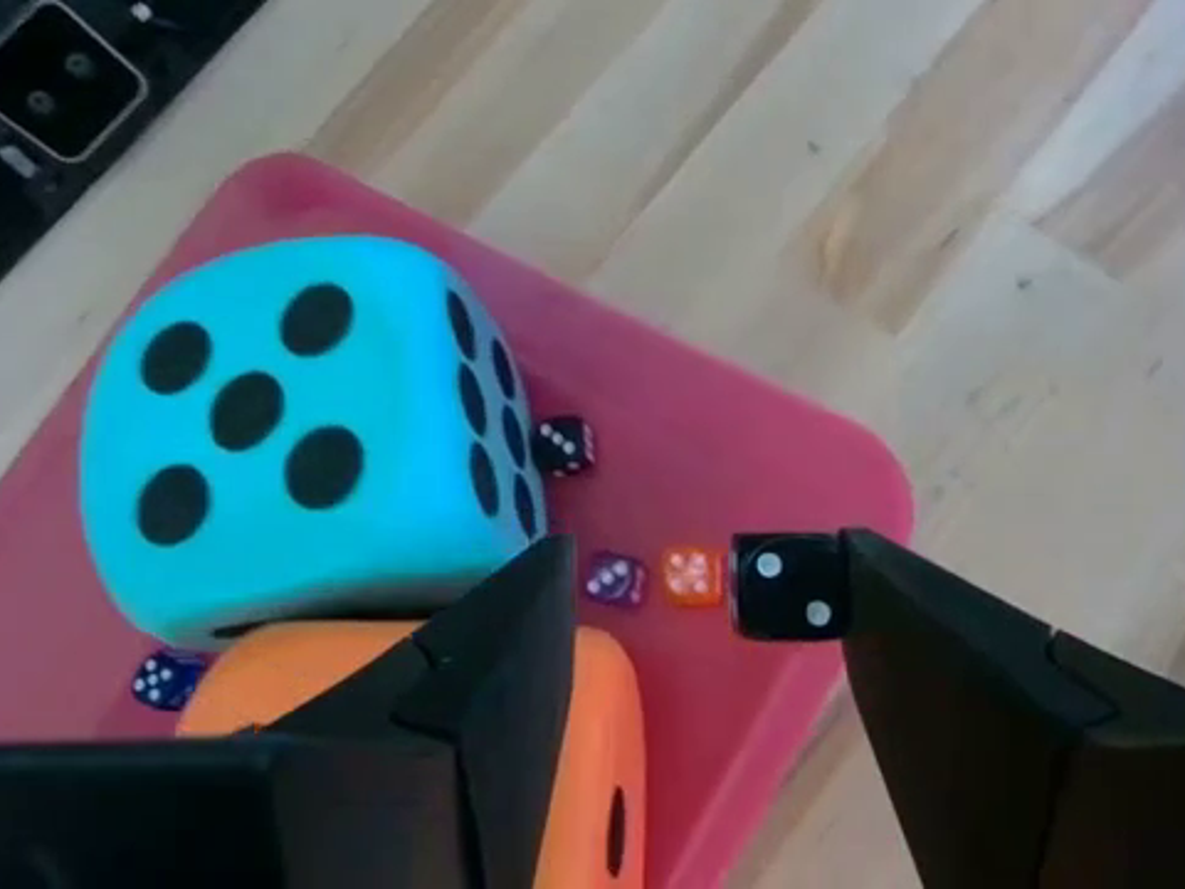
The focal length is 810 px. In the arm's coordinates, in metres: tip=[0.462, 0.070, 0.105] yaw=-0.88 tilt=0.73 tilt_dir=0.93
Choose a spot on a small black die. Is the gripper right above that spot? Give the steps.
Small black die: pixel (788, 566)
Where the gripper would land: (721, 579)
Error right in the image ≈ 0.009 m
Error up in the image ≈ 0.000 m
Image right, in the arm's axes = (cos(yaw), sin(yaw)) = (cos(-0.88), sin(-0.88)) = (0.637, -0.771)
Image up, in the arm's axes = (-sin(yaw), cos(yaw)) = (0.771, 0.637)
Move = error right · image right + error up · image up = 0.009 · (0.637, -0.771) + 0.000 · (0.771, 0.637) = (0.006, -0.007) m
Target = tip + move = (0.462, 0.070) + (0.006, -0.007) = (0.468, 0.063) m
Length of the move = √(0.006² + (-0.007)²) = 0.009 m
Lined up (within 0.02 m)? 0.009 < 0.02, so yes
